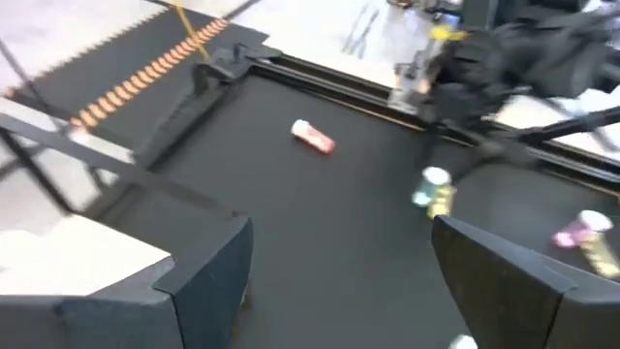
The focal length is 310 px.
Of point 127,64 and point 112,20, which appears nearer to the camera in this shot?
point 127,64

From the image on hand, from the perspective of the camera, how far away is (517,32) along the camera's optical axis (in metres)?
0.340

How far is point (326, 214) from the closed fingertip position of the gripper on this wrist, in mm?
317

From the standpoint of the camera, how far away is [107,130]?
5.068 ft

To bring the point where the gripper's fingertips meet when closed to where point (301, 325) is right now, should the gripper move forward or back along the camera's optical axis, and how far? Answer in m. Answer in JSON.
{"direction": "forward", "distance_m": 0.218}

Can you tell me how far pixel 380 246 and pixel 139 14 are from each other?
271.7cm

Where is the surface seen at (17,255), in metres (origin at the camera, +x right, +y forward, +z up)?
(-0.273, 0.288, -0.072)

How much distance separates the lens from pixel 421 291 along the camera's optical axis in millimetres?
371

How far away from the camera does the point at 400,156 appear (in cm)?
52.0

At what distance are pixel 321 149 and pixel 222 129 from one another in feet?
0.528

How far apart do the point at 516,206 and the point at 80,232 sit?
1.886 ft

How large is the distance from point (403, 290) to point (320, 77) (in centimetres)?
42.9

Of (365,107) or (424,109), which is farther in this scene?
(365,107)

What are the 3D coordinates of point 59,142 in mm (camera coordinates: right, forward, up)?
(-177, 218, 24)

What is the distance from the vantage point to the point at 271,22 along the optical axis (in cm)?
255.5

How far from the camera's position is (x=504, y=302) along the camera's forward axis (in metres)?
0.072

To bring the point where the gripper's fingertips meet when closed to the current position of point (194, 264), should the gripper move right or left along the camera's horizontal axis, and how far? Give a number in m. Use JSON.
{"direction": "left", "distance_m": 0.036}

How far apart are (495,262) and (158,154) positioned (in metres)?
0.445

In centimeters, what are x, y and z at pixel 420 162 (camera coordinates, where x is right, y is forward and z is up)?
(17.8, 51.6, 2.5)

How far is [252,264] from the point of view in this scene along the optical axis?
36.4cm

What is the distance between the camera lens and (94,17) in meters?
2.214

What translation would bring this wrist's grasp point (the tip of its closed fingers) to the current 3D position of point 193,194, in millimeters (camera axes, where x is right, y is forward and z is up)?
(-87, 94, 8)

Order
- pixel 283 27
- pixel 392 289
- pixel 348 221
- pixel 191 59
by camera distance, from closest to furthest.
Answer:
pixel 392 289 < pixel 348 221 < pixel 191 59 < pixel 283 27

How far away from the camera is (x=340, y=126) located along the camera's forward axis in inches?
21.60

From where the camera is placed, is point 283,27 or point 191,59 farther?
point 283,27

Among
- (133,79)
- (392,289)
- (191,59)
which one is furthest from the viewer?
(191,59)

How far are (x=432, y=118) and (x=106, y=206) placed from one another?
1.409ft
